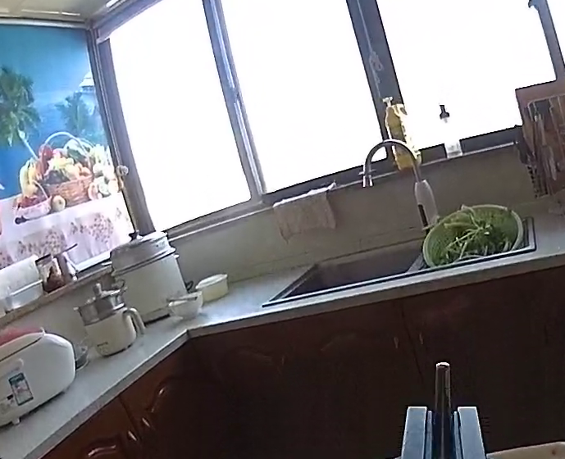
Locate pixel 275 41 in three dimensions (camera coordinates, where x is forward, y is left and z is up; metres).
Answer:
(2.085, 0.067, 0.804)

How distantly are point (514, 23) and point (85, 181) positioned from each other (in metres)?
1.93

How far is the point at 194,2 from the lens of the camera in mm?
2203

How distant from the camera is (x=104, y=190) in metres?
2.35

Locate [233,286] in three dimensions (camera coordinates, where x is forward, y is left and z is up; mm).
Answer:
(2011, 200, -221)

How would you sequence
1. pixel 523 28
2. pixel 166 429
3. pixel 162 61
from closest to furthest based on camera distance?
pixel 166 429
pixel 523 28
pixel 162 61

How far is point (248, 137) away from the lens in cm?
221.0

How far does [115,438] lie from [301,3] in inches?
68.66

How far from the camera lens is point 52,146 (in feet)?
6.90

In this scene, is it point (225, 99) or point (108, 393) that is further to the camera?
point (225, 99)

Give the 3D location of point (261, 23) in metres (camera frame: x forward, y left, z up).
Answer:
(2.097, 0.136, 0.895)

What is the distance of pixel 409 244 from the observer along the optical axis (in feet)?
5.58

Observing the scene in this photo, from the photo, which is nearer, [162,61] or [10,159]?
[10,159]

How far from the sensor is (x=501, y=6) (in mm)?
1647

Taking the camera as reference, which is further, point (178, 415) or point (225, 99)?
point (225, 99)

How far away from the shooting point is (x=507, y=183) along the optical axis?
61.28 inches

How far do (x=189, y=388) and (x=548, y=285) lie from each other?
1.10 meters

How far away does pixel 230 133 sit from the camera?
2.24 metres

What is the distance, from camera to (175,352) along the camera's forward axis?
1.53 m

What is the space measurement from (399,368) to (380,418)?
18.3 centimetres

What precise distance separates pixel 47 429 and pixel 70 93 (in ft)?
5.47

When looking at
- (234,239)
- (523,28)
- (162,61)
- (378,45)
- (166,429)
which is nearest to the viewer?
(166,429)

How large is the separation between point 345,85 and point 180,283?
1007 millimetres
